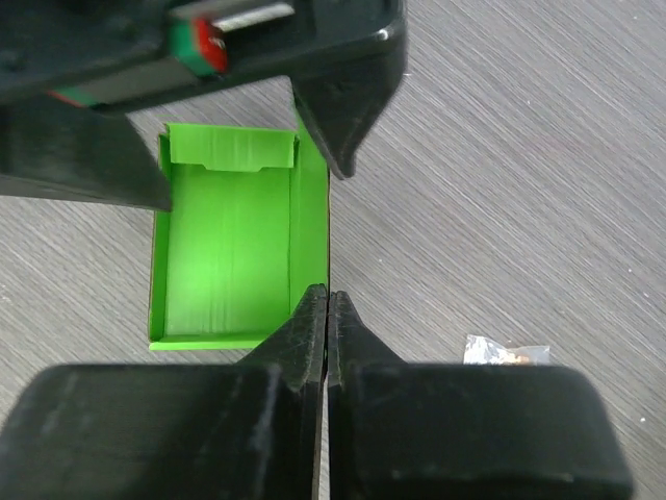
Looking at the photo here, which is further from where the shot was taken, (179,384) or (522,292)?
(522,292)

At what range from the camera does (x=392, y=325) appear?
0.269 meters

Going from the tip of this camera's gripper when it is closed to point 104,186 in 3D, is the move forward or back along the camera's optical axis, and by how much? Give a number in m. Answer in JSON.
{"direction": "back", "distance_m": 0.019}

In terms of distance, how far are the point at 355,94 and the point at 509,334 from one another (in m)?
0.248

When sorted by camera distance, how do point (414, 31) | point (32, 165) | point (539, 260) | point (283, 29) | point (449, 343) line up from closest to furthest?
point (283, 29), point (32, 165), point (449, 343), point (539, 260), point (414, 31)

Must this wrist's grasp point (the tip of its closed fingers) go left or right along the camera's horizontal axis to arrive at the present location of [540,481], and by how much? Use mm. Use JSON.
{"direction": "right", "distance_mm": 18}

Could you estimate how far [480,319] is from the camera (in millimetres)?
280

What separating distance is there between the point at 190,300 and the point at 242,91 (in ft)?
0.488

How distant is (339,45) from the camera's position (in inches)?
2.64

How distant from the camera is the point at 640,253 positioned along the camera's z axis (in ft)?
1.030

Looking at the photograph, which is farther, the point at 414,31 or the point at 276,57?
the point at 414,31

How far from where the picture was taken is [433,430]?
0.104 feet

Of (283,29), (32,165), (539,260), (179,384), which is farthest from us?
(539,260)

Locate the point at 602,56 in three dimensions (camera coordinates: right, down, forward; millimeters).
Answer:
(232, -167, 349)

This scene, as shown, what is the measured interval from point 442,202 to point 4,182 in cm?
25.1

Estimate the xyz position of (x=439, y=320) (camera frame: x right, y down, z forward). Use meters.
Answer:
(0.071, 0.048, 0.275)

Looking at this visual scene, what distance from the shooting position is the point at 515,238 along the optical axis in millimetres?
298

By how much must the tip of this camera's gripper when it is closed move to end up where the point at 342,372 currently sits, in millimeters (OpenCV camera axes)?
(4, 5, -74)

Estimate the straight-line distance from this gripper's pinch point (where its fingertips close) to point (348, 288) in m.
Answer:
0.120

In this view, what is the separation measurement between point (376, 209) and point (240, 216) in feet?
0.302

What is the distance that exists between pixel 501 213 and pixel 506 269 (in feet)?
0.138

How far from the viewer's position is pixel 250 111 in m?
0.282

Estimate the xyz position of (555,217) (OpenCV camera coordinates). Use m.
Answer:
(0.168, -0.025, 0.308)

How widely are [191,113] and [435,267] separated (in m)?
0.197

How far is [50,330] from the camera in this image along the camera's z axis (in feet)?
0.765

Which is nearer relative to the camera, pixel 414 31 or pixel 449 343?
pixel 449 343

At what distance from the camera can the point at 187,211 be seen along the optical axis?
0.250m
